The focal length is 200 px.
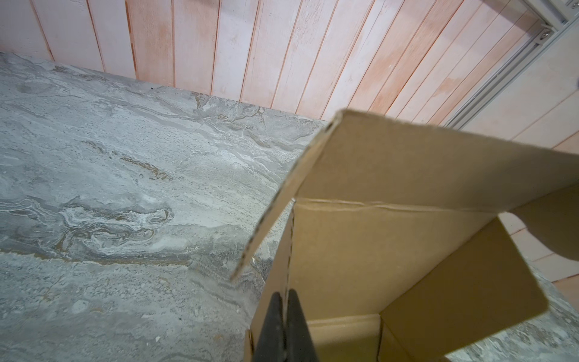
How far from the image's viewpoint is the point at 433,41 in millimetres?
483

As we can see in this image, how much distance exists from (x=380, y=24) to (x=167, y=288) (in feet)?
1.88

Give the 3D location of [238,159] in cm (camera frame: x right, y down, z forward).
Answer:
(-7.9, -4.0, 34.7)

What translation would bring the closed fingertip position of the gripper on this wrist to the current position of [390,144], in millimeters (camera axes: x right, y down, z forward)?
(34, -62, -31)

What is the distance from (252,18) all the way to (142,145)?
11.24 inches

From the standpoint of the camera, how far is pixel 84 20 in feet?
1.05

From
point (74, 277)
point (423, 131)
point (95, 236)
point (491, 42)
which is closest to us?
point (423, 131)

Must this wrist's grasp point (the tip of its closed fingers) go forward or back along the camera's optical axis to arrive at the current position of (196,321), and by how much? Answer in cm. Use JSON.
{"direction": "forward", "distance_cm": 9.8}

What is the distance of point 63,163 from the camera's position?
0.24 m

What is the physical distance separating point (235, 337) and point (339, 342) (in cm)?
11.2

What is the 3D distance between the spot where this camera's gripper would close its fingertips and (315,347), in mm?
160

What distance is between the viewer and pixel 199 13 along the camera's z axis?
348 millimetres

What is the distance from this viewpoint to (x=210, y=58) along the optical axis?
1.306ft

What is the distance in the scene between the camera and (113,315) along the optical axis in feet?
0.58

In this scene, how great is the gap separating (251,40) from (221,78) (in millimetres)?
94

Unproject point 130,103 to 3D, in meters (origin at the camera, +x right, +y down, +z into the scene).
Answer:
(-0.260, -0.129, 0.341)

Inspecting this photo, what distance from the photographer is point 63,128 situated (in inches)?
10.65

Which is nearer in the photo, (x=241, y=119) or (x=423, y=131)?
(x=423, y=131)

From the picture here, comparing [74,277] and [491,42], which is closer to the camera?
[74,277]

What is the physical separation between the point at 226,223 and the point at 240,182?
7.3 centimetres

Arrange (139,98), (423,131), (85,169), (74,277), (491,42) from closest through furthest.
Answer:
(423,131)
(74,277)
(85,169)
(139,98)
(491,42)

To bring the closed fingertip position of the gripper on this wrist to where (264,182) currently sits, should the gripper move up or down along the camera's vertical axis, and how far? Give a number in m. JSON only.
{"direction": "up", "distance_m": 0.054}

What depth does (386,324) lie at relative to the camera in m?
0.23

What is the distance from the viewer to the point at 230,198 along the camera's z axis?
0.29 m

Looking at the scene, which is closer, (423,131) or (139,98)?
(423,131)

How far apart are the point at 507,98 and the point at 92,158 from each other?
3.112 ft

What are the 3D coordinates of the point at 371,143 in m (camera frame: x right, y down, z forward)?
(0.027, -0.012, 0.063)
